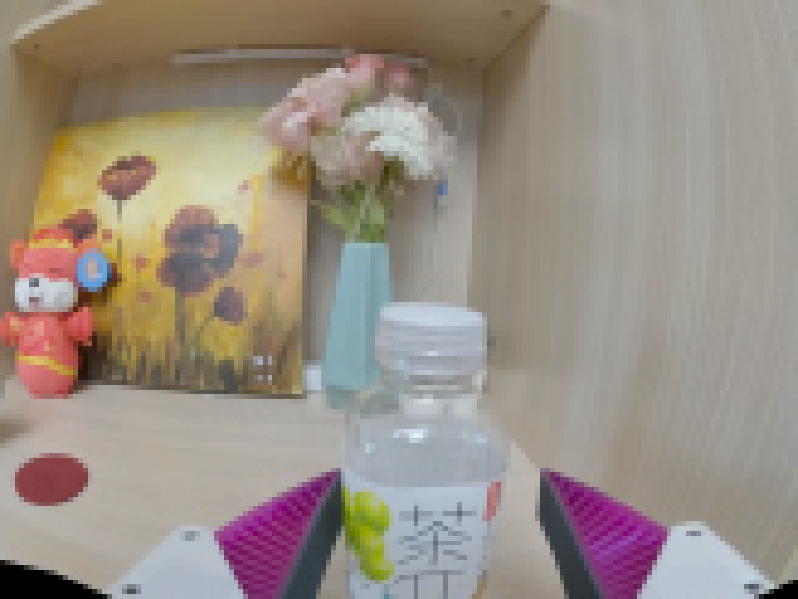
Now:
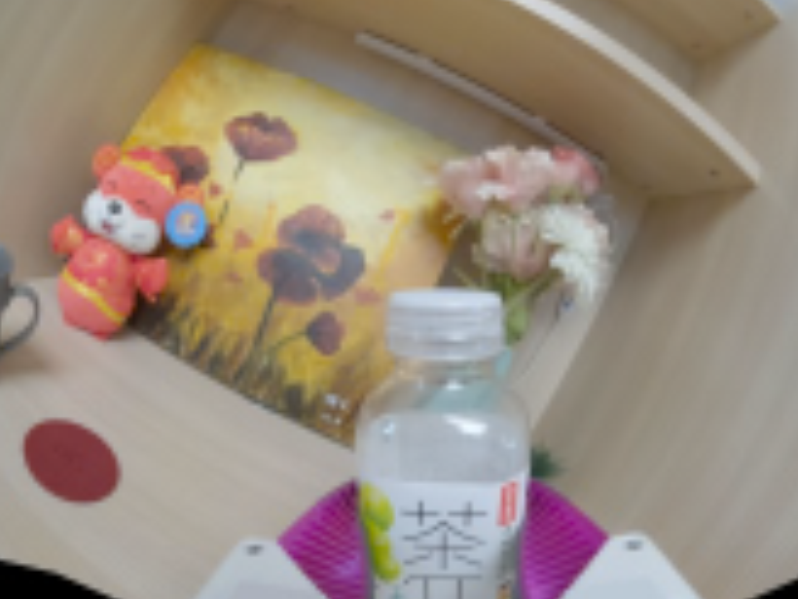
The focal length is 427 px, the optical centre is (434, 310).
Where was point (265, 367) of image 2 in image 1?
[195, 357]
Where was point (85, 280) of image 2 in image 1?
[34, 352]
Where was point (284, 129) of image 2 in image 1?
[142, 160]
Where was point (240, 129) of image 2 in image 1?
[110, 178]
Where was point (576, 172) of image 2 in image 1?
[370, 71]
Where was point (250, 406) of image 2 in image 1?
[197, 398]
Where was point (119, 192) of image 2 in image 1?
[34, 269]
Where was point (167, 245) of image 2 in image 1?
[85, 294]
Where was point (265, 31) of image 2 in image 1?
[105, 93]
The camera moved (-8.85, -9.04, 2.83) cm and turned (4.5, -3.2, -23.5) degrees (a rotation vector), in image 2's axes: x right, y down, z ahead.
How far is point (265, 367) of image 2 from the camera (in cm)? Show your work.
Match in image 1: (195, 357)
Lens distortion: too large to triangulate
Depth by eye: about 47.6 cm
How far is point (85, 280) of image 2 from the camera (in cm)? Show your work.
Match in image 1: (34, 352)
Lens distortion: too large to triangulate
Depth by eye: about 35.0 cm
